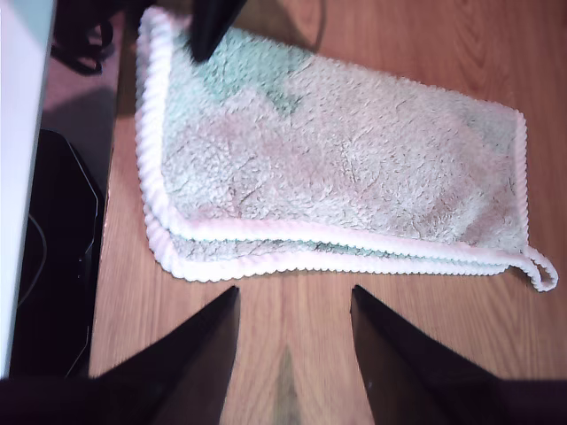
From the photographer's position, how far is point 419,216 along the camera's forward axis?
0.869 feet

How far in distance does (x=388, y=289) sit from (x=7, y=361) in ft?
0.664

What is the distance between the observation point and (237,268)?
212mm

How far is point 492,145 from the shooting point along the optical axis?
314mm

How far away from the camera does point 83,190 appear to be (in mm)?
790

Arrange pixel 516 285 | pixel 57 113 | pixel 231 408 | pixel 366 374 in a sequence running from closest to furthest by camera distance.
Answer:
pixel 366 374 < pixel 231 408 < pixel 516 285 < pixel 57 113

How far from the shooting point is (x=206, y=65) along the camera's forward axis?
22.1 cm

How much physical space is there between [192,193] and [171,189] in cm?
1.1

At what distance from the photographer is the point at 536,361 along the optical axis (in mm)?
301

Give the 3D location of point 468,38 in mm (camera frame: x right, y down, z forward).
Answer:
(158, -155, 356)

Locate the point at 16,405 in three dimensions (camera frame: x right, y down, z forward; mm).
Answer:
(-36, 25, 53)

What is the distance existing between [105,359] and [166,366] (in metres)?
0.116

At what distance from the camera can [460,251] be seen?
271mm

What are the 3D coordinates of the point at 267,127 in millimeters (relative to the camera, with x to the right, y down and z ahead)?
(-13, -51, 235)

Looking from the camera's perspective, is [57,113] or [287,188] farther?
[57,113]

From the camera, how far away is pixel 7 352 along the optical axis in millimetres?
168

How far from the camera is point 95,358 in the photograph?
0.177m

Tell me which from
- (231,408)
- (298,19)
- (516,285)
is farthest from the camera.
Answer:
(516,285)

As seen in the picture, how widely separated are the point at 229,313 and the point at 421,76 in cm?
27.5

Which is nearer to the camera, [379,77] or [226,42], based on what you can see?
[226,42]

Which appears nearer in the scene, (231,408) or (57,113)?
(231,408)

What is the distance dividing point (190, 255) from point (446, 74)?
10.22 inches

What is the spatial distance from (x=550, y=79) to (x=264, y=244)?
365 millimetres
